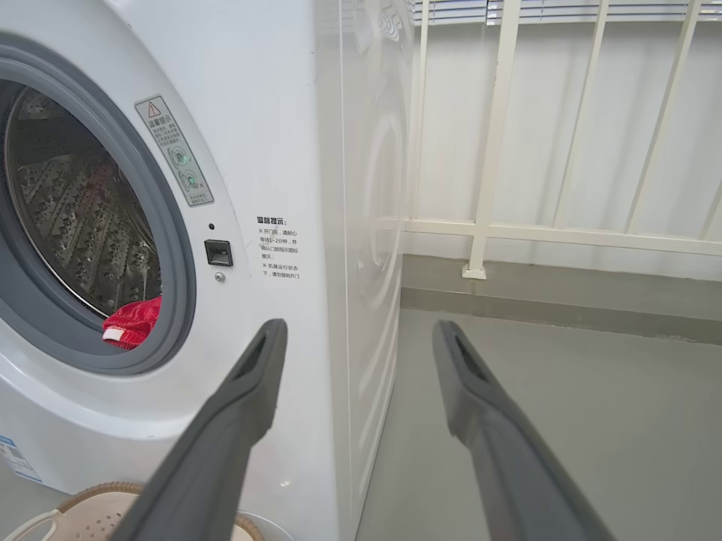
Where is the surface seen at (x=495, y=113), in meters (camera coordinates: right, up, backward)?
(0.370, 0.434, -1.073)

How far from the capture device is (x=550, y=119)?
1190 millimetres

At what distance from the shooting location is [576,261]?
133.3cm

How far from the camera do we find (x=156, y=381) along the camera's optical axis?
411 mm

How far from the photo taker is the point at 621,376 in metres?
0.910

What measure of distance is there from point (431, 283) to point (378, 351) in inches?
27.72

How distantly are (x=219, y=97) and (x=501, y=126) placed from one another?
39.81 inches

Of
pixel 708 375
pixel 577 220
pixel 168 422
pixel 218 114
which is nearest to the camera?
pixel 218 114

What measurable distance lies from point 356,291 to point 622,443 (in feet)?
2.320

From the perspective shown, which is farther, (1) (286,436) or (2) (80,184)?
(2) (80,184)

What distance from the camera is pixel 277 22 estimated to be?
0.223 meters

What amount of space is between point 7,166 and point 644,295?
4.954 ft

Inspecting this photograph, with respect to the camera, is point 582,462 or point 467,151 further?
point 467,151

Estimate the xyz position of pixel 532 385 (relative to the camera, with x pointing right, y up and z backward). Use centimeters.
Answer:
(41.5, -27.9, -88.7)

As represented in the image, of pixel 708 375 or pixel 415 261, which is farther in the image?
pixel 415 261

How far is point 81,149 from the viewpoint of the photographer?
2.164ft

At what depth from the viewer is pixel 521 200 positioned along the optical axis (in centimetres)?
128.5

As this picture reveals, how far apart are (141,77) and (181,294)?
0.593 ft

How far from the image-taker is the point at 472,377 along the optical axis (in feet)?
0.279

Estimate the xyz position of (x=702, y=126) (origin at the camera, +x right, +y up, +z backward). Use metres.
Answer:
(0.956, 0.405, -1.064)

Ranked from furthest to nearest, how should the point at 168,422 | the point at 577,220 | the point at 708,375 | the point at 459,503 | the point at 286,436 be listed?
the point at 577,220, the point at 708,375, the point at 459,503, the point at 168,422, the point at 286,436

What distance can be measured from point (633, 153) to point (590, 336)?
576 mm

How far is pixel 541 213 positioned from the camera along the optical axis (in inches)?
50.53
